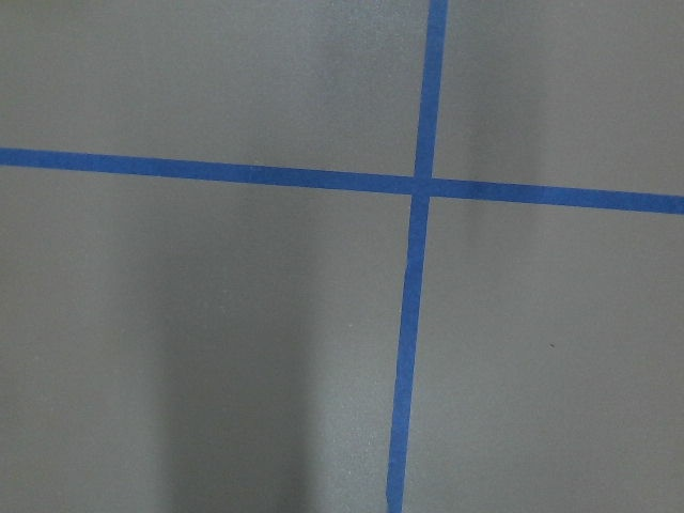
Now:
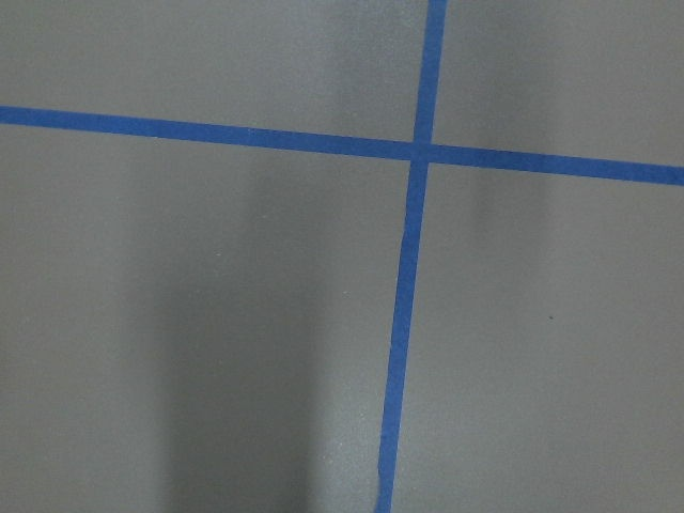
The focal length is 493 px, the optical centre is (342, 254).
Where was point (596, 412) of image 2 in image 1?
[598, 436]
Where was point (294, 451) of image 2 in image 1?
[303, 482]
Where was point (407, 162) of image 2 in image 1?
[409, 197]
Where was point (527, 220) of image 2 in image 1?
[527, 251]
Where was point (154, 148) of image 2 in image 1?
[156, 187]
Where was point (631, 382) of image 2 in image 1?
[631, 406]
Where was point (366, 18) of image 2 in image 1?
[364, 54]
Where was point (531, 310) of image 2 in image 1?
[533, 339]
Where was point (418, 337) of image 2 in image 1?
[423, 367]
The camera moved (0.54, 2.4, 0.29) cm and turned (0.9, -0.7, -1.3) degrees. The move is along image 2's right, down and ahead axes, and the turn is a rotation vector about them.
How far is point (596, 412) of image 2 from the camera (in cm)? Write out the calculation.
Match in image 1: (598, 436)
Lens distortion: small
Corrected for the turn = (598, 436) rotated by (-0.9, 0.7, 1.3) degrees = (603, 452)
Disparity in y = 452 - 412 = 40 px
Pixels from centre = 452 - 254 = 198 px
Depth = (focal length × move down - pixels from centre × move ahead) / disparity = (493 × 2.4 - 198 × 0.29) / 40 = (1183.2 - 57.42) / 40 = 1125.78 / 40 = 28.1 cm
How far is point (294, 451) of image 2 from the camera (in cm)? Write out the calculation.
Match in image 1: (303, 482)
Lens distortion: small
Corrected for the turn = (303, 482) rotated by (-0.9, 0.7, 1.3) degrees = (304, 490)
Disparity in y = 490 - 451 = 39 px
Pixels from centre = 490 - 254 = 236 px
Depth = (focal length × move down - pixels from centre × move ahead) / disparity = (493 × 2.4 - 236 × 0.29) / 39 = (1183.2 - 68.44) / 39 = 1114.76 / 39 = 28.6 cm
